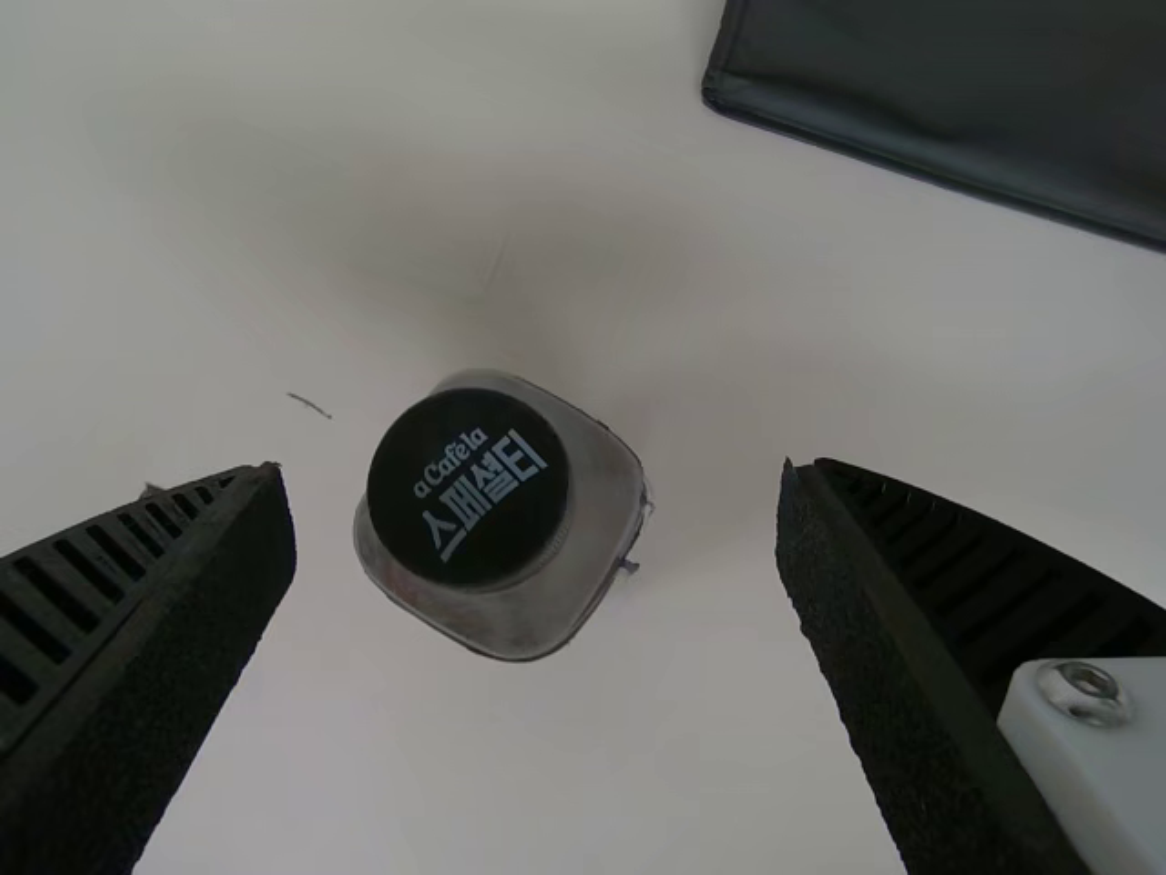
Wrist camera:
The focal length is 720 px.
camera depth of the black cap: 14 centimeters
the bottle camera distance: 13 centimeters
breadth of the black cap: 4 centimeters
